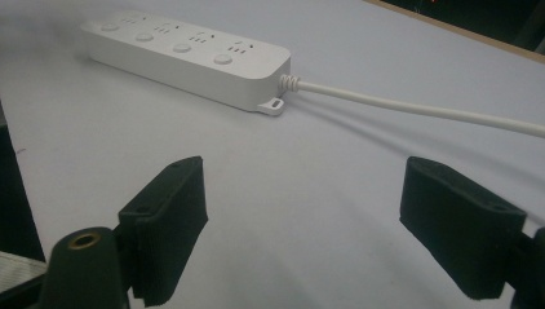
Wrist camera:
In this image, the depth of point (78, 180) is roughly 6.8 in.
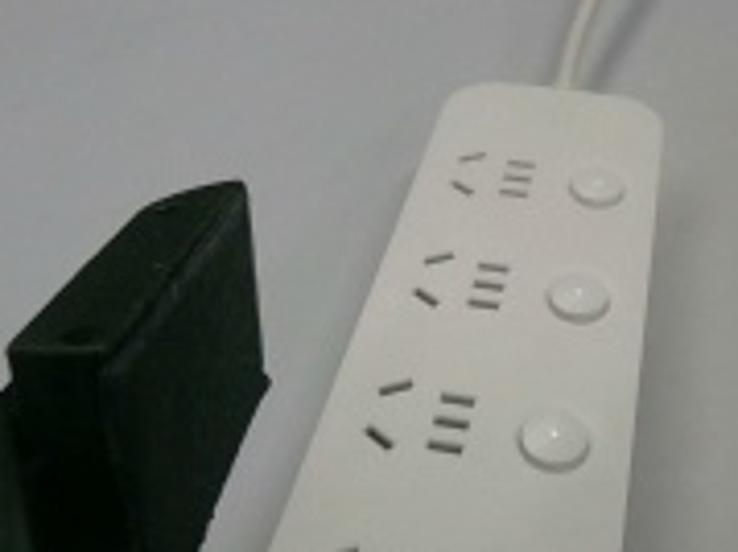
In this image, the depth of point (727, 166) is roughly 11.5 in.
